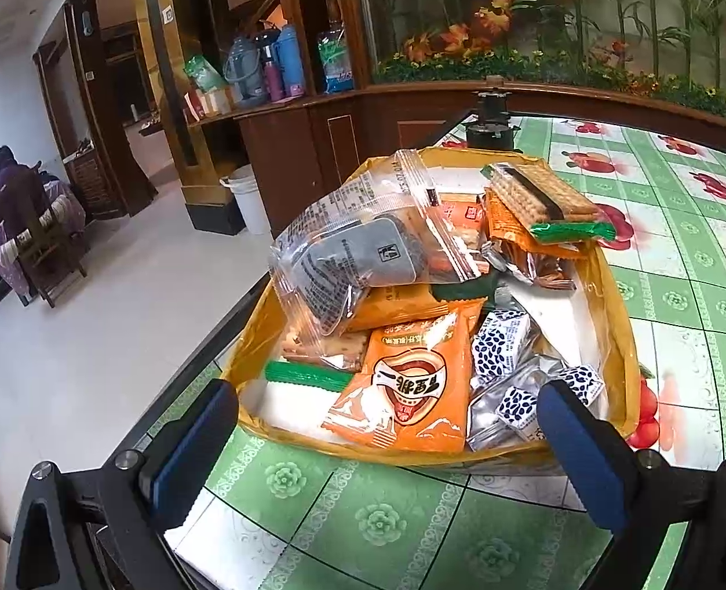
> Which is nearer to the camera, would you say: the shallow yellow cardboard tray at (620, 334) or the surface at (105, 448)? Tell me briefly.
Looks like the shallow yellow cardboard tray at (620, 334).
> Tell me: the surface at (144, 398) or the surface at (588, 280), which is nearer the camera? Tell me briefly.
The closer one is the surface at (588, 280).
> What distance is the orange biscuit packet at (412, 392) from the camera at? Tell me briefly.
The camera is 164 millimeters from the orange biscuit packet at (412, 392).
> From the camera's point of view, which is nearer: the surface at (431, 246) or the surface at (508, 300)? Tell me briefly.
It looks like the surface at (431, 246) is nearer.
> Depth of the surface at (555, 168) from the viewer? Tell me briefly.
About 386 millimeters.
